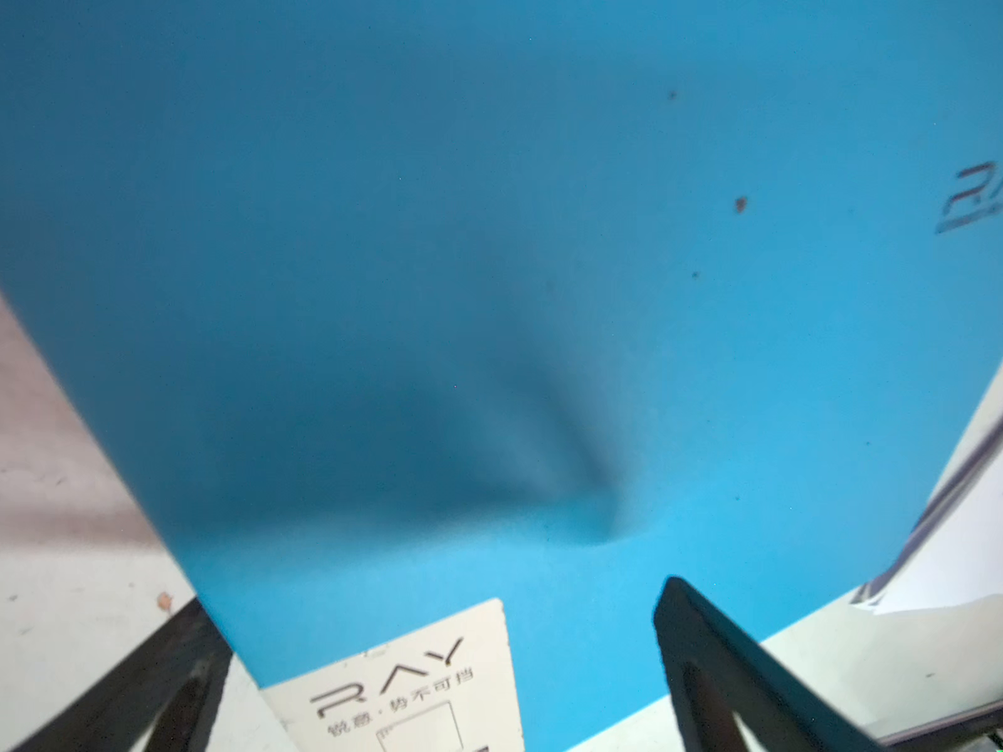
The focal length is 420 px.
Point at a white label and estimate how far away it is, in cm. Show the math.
Pixel: (425, 693)
Edge pixels: (272, 709), (513, 674)
Apparent size = √((513 - 272)² + (709 - 674)²) = 244 px
True size ≈ 6.3 cm
Distance = focal length · true size / apparent size = 420 · 6.3 / 244 = 10.8 cm
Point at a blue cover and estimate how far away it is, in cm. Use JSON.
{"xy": [659, 416], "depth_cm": 9.3}
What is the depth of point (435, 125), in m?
0.064
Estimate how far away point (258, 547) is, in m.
0.083
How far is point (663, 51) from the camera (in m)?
0.065
